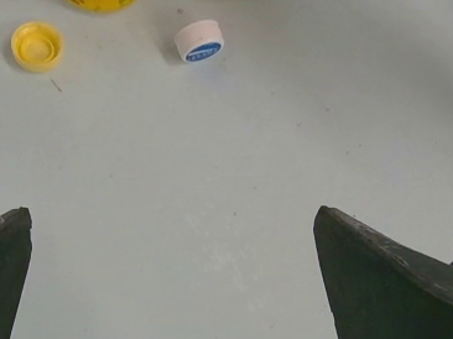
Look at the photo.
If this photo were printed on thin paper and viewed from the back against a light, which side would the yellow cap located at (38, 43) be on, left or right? right
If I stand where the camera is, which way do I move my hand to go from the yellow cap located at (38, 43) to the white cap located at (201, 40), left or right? right
